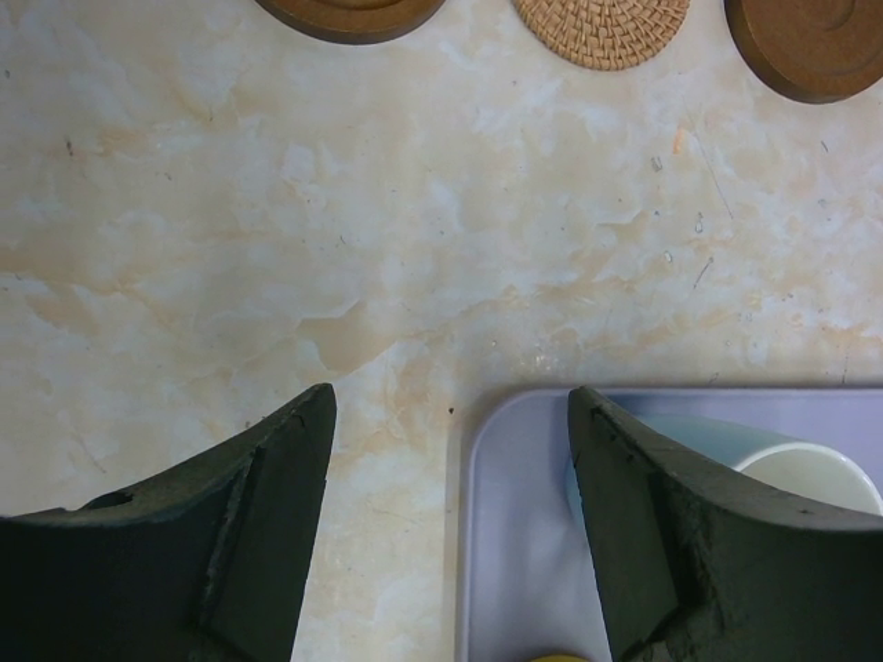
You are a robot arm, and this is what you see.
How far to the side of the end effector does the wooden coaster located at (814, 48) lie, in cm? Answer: right: 18.9
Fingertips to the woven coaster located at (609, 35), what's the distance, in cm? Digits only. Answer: 21.2
